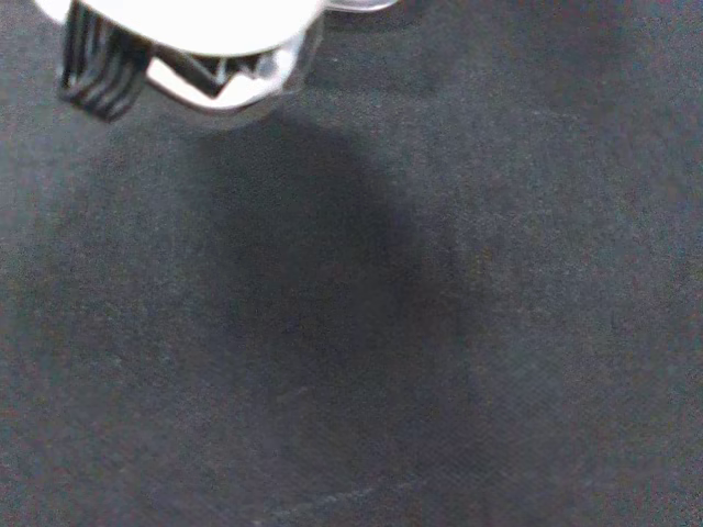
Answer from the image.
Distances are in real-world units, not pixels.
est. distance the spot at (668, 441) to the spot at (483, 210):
50 millimetres
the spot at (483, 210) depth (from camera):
128 millimetres
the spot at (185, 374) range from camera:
107 millimetres
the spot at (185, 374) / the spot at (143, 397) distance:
7 millimetres
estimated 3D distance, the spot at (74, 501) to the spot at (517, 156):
99 millimetres
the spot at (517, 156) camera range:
134 millimetres
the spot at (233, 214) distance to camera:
122 millimetres
